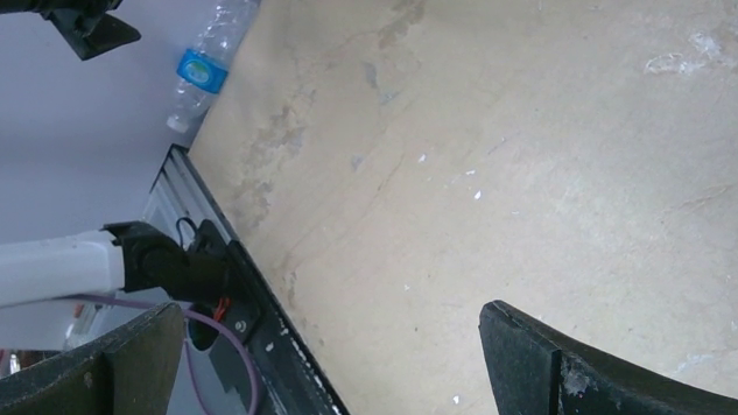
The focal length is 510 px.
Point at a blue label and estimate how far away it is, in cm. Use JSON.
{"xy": [201, 69], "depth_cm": 71.7}
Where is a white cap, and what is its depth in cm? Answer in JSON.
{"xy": [176, 124], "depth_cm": 79.3}
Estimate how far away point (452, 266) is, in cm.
41.8
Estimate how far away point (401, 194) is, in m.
0.469
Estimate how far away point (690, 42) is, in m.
0.316
